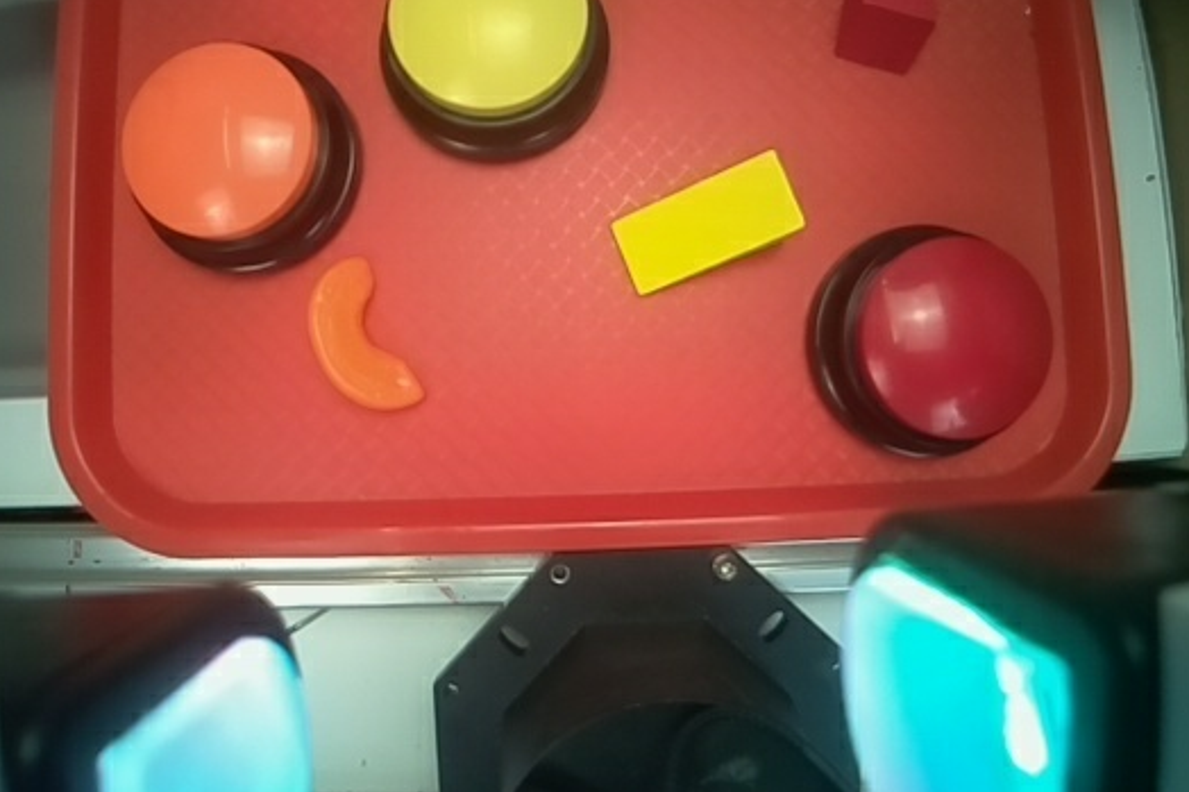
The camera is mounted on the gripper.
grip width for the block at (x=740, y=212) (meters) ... 0.030
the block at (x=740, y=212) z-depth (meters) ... 0.274
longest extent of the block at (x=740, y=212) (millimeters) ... 65
